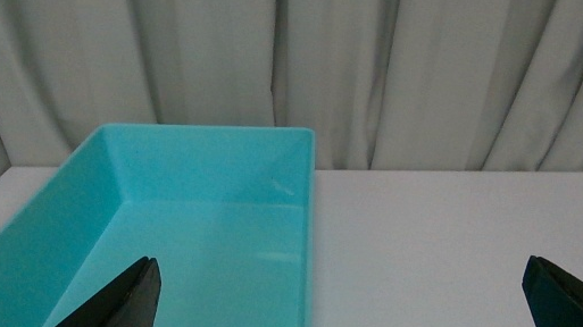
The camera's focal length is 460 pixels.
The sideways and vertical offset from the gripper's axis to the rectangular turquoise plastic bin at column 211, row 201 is 10 centimeters to the left and 23 centimeters down.
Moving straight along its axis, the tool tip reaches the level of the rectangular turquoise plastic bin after 36 centimeters.
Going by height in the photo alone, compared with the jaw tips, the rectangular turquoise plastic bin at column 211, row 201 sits higher.
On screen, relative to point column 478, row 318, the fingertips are higher.
